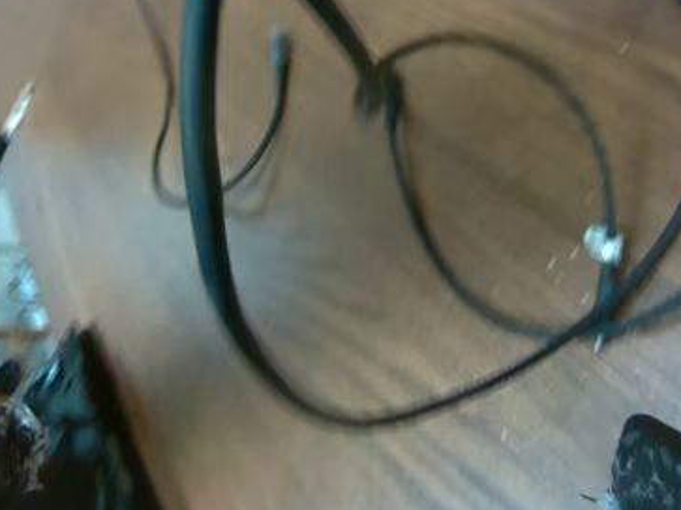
Operator: How far is the surface at (492,306) from where the picture was taken? Round it. Write numbers in words.
Robot: Twenty-seven centimetres.
Operator: What is the depth value of the surface at (295,336)? Round it. Write numbers in words.
Robot: Thirty-five centimetres.
Operator: If I drew a straight line from the surface at (618,96) to the surface at (297,458), how long would it be? Round it. Write numbers in words.
Robot: Twenty-four centimetres.
Operator: I'd like the distance from the camera to the surface at (424,353). Round it. Write numbers in words.
Robot: Twenty-nine centimetres.
Operator: Camera distance of the surface at (567,306)? Round it. Write numbers in words.
Robot: Twenty-five centimetres.
Operator: Determine the distance from the surface at (295,336) to the surface at (567,306). Round it. Write numbers in words.
Robot: Sixteen centimetres.
Operator: How much farther away does the surface at (349,499) sit than the surface at (618,96)? Round it. Write numbers in words.
Robot: Five centimetres.
Operator: Does the surface at (297,458) sit beyond the 57 centimetres mark from the camera? Return a boolean.
Robot: False
